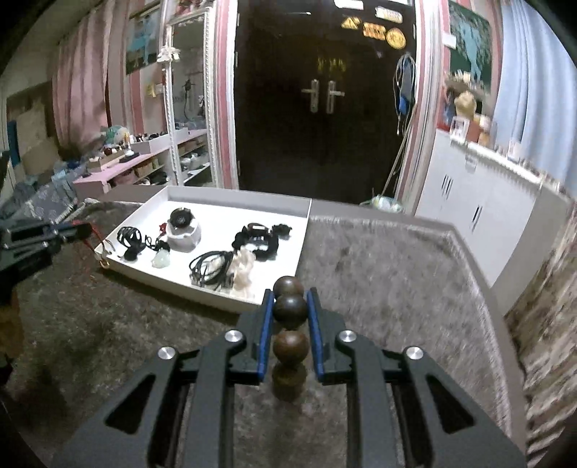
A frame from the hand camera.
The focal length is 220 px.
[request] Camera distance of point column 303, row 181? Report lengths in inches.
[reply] 75.4 inches.
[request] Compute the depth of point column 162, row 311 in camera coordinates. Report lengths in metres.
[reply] 0.235 metres.
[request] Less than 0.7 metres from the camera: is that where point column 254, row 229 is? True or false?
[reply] True.
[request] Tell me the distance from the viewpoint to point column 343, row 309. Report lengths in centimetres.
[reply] 25.5 centimetres.
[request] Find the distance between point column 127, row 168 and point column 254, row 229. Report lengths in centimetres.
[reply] 135.3 centimetres.
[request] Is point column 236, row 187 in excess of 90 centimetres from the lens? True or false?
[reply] True.
